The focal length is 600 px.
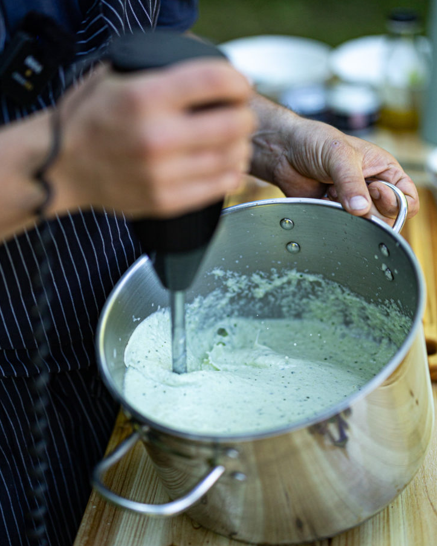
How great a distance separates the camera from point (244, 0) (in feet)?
9.44

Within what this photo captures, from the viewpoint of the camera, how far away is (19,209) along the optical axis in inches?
19.4

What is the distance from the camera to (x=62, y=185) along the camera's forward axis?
0.48 metres

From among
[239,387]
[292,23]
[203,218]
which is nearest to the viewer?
[203,218]

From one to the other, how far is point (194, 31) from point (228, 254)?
235 centimetres

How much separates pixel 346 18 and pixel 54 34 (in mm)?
2375

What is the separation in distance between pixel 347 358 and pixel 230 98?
1.55 ft

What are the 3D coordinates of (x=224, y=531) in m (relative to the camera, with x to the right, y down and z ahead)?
(0.01, 0.27, 0.62)

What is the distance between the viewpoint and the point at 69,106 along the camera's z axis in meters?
0.45

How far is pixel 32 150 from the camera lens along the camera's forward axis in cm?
47

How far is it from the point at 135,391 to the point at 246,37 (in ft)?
8.18

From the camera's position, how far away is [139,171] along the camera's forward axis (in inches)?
17.3

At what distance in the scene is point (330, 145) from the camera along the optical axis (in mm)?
800

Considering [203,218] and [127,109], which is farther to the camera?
[203,218]

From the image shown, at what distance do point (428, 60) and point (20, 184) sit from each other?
1.29 meters

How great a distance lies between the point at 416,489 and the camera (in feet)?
2.27

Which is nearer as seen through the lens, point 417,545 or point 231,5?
point 417,545

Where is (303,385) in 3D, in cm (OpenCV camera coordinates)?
(10, 13, 72)

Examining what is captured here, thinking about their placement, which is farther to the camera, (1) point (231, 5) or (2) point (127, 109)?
(1) point (231, 5)

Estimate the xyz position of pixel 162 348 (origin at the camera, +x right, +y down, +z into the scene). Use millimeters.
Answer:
(-70, 96, 759)

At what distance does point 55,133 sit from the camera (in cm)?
44

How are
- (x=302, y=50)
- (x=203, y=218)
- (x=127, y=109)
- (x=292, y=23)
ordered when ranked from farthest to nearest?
(x=292, y=23), (x=302, y=50), (x=203, y=218), (x=127, y=109)

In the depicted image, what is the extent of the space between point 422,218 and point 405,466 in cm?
73
